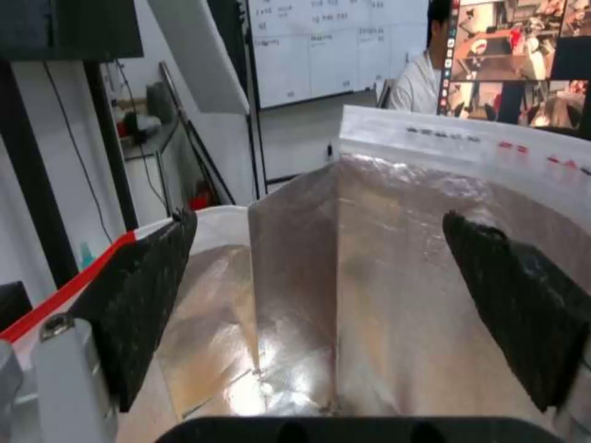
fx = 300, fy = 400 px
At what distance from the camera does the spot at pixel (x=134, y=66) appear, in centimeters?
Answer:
227.8 cm
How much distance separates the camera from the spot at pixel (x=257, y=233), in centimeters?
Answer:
26.1 cm
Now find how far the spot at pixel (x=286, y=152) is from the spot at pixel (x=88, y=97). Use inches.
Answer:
75.0 in
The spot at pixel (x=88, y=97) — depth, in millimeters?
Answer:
1053 mm
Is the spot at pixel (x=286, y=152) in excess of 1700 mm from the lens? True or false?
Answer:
true
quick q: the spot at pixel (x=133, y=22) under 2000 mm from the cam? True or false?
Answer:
true
